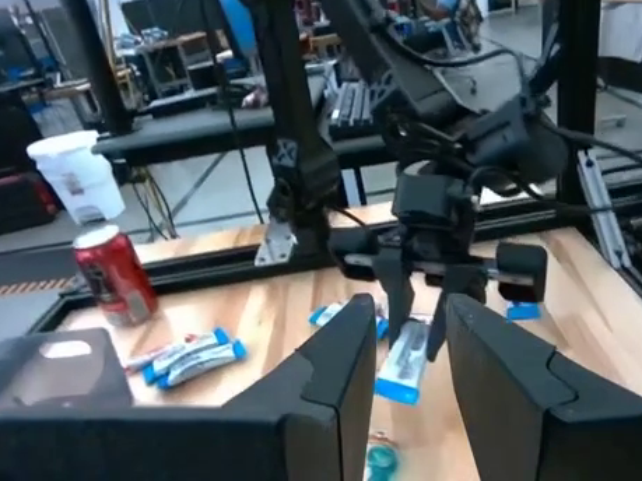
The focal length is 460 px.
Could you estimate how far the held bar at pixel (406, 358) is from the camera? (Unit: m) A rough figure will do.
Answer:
0.34 metres
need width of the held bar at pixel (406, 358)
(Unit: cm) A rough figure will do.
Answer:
3 centimetres
